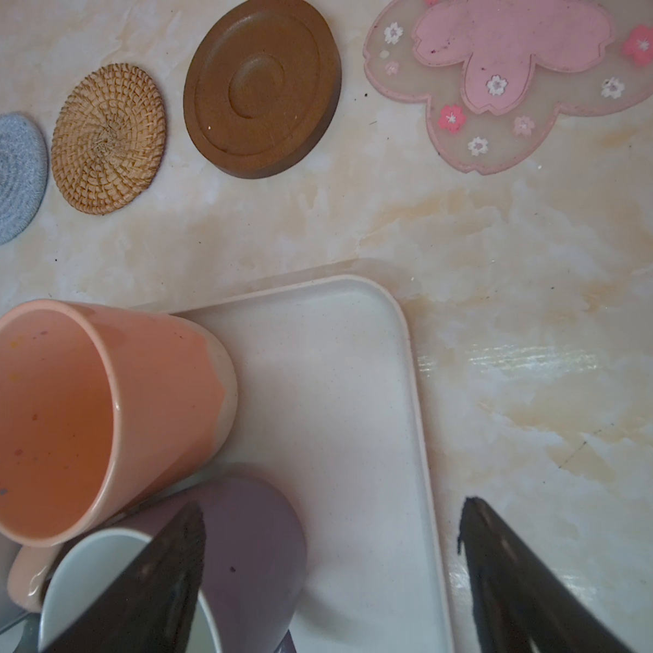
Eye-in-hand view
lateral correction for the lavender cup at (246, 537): left
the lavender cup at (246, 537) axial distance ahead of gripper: 40mm
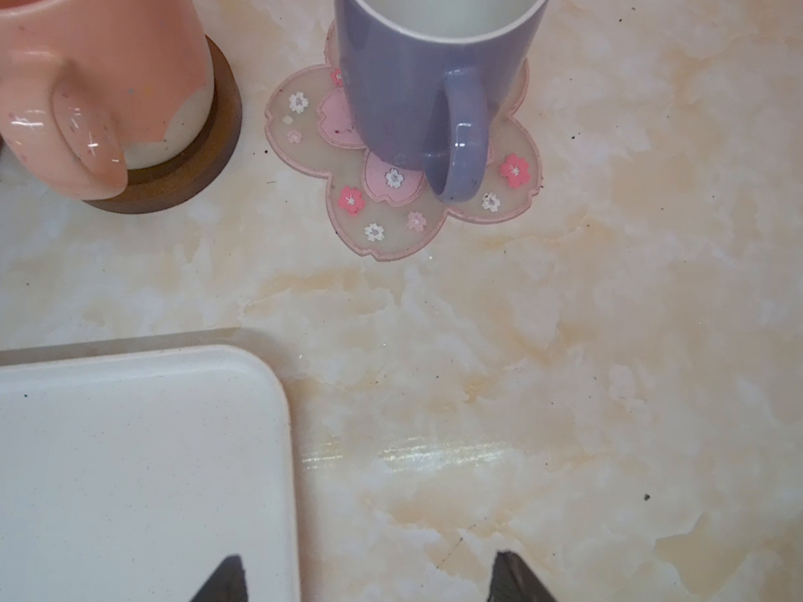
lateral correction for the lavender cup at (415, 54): right
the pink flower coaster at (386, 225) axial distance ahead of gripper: 173mm
